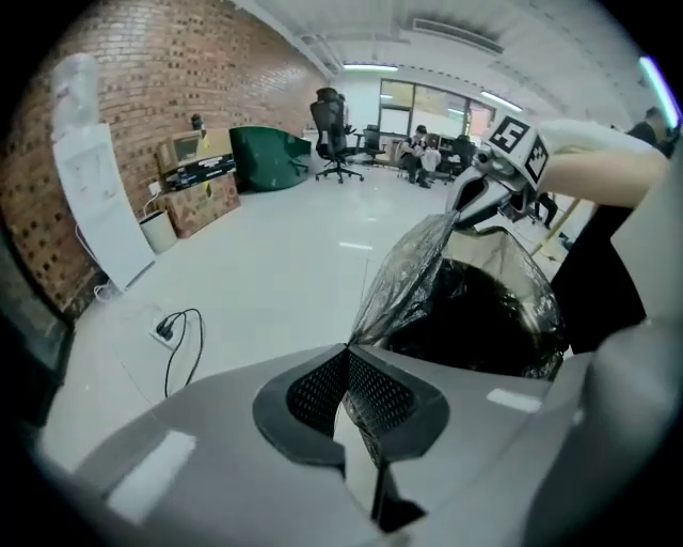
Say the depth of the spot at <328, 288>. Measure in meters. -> 0.590
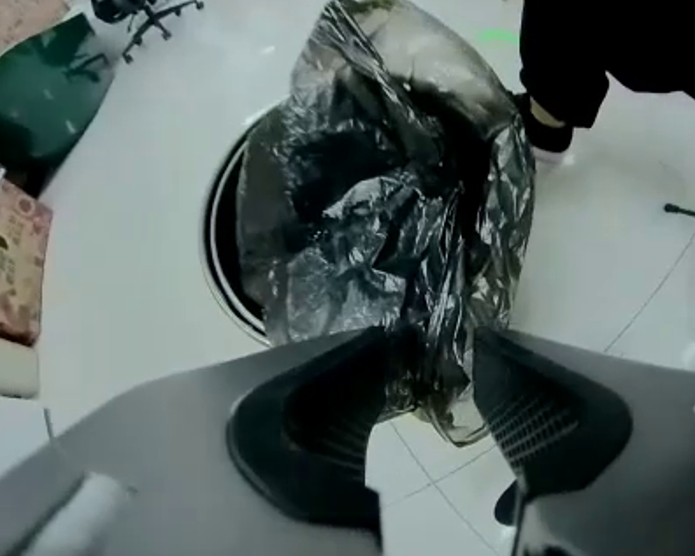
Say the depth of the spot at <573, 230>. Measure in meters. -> 0.366
